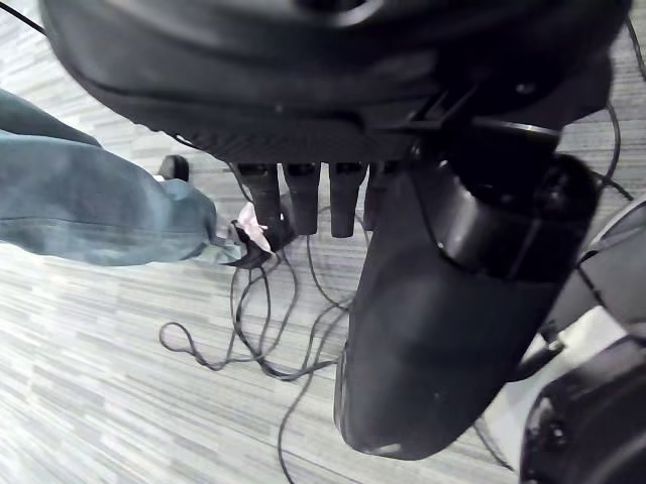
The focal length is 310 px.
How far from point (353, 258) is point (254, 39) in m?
0.643

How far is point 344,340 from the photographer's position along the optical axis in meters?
0.675

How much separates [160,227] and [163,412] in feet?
2.446

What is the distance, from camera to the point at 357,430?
9.6 centimetres

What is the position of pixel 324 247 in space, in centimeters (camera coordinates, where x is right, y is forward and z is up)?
(-3.6, 71.5, 1.6)

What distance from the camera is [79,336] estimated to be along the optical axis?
42.41 inches

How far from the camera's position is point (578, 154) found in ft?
1.719

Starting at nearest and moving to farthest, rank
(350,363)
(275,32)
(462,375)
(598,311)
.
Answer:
1. (275,32)
2. (462,375)
3. (350,363)
4. (598,311)

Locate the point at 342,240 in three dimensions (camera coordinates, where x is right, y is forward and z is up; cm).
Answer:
(0.6, 70.0, 3.2)

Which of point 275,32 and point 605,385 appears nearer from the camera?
point 275,32

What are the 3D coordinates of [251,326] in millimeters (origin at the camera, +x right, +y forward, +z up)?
(-225, 780, -183)

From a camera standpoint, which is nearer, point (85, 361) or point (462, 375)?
point (462, 375)

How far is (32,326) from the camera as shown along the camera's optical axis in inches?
47.50

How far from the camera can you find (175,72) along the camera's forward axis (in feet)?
0.154

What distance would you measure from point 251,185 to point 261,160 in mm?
42

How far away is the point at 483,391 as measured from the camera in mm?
73

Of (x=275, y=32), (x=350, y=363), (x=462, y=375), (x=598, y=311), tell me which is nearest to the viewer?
(x=275, y=32)

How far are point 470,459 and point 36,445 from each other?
5.160 feet

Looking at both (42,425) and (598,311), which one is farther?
(42,425)

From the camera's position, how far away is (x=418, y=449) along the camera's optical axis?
3.60 inches

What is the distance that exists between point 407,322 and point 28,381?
1758mm

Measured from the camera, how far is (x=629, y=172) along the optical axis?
1.614 ft

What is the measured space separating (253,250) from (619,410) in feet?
2.269
